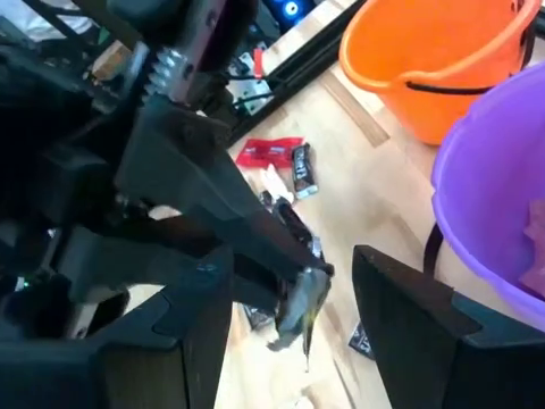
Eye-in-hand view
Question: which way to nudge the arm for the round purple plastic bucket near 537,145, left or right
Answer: right

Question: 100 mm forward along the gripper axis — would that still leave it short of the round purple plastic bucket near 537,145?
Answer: yes

